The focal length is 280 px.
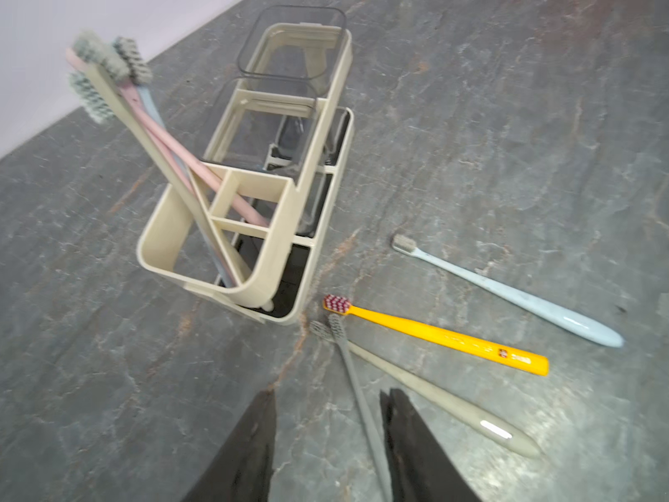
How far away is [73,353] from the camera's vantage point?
260 mm

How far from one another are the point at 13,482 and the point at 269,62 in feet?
1.342

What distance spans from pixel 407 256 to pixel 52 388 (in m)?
0.347

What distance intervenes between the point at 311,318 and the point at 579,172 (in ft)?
0.950

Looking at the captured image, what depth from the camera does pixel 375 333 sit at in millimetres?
244

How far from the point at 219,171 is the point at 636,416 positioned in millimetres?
333

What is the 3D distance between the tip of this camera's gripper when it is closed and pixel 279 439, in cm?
16.0

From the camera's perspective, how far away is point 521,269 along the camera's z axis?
253mm

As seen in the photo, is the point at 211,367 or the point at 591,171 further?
the point at 591,171

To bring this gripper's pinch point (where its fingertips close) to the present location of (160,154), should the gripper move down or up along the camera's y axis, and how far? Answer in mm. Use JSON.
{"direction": "up", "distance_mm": 101}

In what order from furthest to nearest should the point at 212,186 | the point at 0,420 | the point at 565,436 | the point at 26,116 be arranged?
the point at 26,116 → the point at 0,420 → the point at 565,436 → the point at 212,186

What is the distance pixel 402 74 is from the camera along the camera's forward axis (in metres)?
0.347

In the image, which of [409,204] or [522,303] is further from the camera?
[409,204]

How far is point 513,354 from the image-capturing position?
0.223 m

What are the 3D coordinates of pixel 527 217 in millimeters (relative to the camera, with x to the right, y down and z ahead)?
(179, -29, 270)

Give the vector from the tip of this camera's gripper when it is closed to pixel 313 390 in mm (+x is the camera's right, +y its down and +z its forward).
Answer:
(-14, 58, 137)

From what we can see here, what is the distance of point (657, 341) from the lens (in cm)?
22.7

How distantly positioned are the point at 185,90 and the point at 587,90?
0.483 meters

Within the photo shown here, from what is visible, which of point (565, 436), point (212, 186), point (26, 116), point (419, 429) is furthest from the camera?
point (26, 116)

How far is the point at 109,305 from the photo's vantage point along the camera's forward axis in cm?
27.4

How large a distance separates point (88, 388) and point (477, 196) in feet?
1.313

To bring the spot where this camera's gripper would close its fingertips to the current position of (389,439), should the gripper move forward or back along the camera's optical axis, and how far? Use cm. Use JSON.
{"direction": "back", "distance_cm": 2.0}

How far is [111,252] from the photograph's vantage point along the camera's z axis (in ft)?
0.968

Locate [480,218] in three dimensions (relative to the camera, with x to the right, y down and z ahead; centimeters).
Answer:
(13.8, -2.9, 27.3)

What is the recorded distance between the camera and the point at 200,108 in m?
0.359

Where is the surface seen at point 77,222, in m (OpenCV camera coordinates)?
(-0.298, -0.030, 0.313)

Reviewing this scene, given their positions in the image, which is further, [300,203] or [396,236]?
[396,236]
